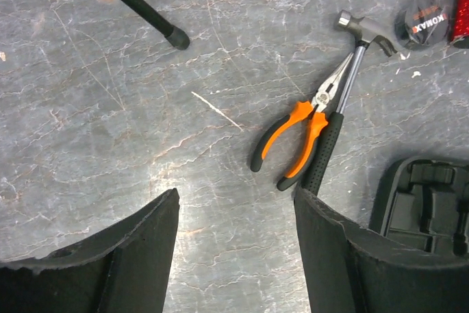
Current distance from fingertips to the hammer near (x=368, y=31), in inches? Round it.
About 10 in straight-line.

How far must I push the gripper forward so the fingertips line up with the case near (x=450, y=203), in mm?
Around 83 mm to go.

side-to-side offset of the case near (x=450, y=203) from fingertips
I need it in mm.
I'd say 226 mm right.

